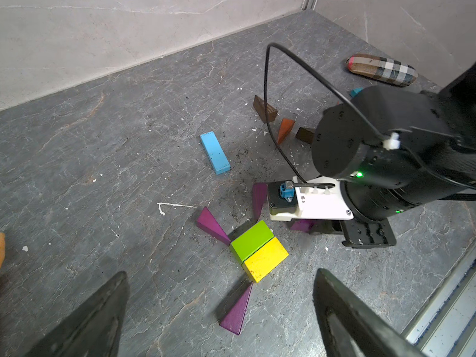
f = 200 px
sensor-to-green brick seen at <257, 235> distance: 298mm
the yellow brick seen at <269, 255> depth along approach from the jaw tips: 140mm
